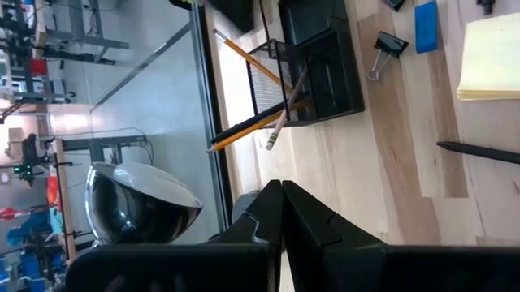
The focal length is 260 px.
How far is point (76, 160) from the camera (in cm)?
279.0
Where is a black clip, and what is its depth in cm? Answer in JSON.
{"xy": [391, 45], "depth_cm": 30.4}
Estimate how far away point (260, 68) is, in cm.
34.0
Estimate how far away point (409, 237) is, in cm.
31.7
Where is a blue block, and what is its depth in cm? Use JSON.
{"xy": [426, 40], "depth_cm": 28.1}
